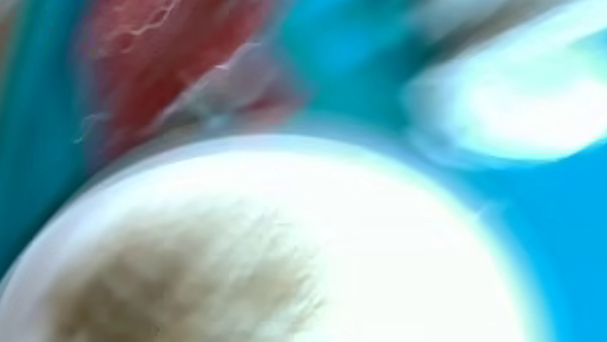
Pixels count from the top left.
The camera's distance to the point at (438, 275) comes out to 0.23 meters.
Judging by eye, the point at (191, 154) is 0.20 meters from the camera.
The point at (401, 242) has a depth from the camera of 0.22 meters.
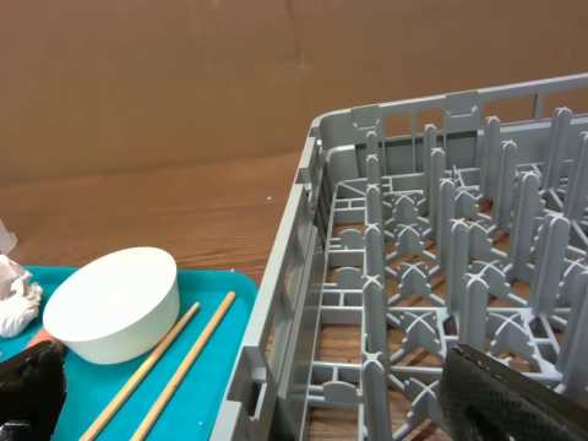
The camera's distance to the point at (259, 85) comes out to 0.59 meters.
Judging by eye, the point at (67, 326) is 0.31 meters from the camera.
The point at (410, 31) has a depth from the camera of 0.53 meters.
